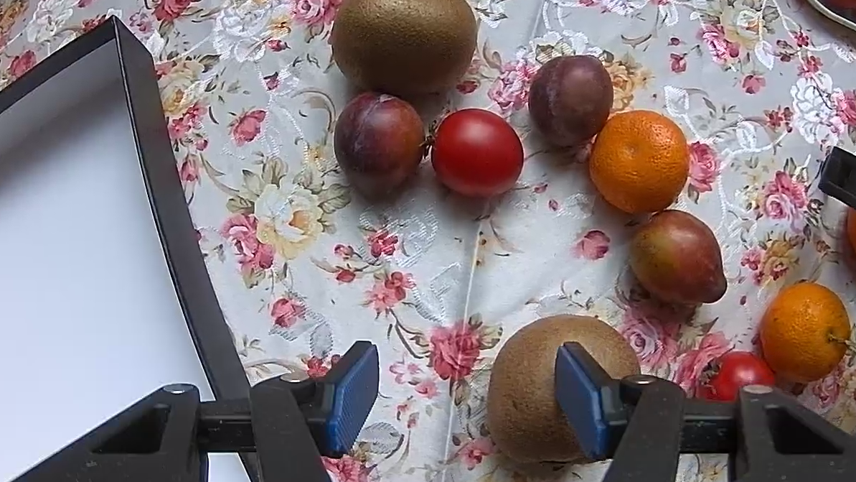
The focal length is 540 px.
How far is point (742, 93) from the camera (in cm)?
22.5
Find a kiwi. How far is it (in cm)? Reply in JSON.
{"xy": [401, 30], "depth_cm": 18.0}
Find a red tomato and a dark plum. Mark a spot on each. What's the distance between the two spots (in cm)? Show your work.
Red tomato: at (477, 150), depth ≈ 18.8 cm
Dark plum: at (382, 134), depth ≈ 18.3 cm
Gap in the image plane ≈ 3.4 cm
Depth gap = 18.8 - 18.3 = 0.5 cm
Straight-line distance = √(gap in the image plane² + depth gap²) = √(3.4² + 0.5²) = 3.4 cm
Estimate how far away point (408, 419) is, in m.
0.191
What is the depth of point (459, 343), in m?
0.195
